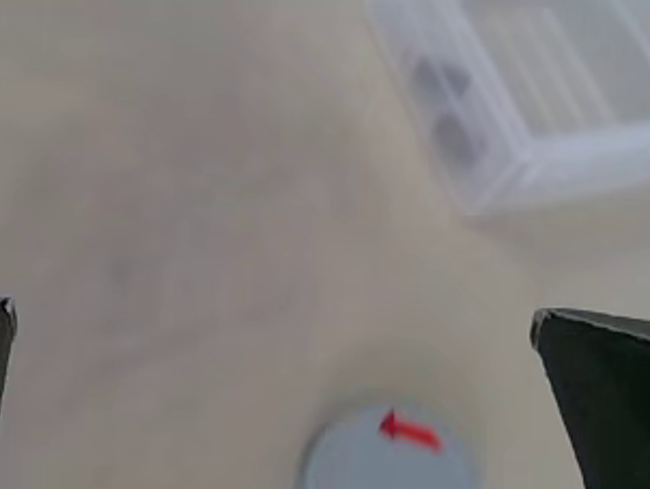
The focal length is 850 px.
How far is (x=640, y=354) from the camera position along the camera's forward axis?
86mm

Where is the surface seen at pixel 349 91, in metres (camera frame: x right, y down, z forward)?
(0.008, -0.052, 0.292)

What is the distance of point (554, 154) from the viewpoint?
0.841 ft

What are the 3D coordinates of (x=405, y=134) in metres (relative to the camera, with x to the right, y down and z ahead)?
(0.026, -0.037, 0.291)

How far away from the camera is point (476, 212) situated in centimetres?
28.3

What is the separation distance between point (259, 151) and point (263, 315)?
5.6 cm

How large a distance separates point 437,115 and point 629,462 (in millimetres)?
211

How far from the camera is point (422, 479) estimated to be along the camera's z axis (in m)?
0.231

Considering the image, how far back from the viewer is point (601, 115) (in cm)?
33.0

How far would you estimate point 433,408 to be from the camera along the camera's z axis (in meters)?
0.245

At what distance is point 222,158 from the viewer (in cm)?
26.1

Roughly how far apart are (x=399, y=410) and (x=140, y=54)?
0.136 meters

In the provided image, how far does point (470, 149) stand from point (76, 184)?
0.124 meters

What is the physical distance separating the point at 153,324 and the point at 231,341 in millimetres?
22

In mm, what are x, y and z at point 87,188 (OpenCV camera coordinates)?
(-68, -16, 238)

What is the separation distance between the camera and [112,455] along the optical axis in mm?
206

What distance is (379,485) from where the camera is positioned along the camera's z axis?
0.743 ft

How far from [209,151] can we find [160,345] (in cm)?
6.7
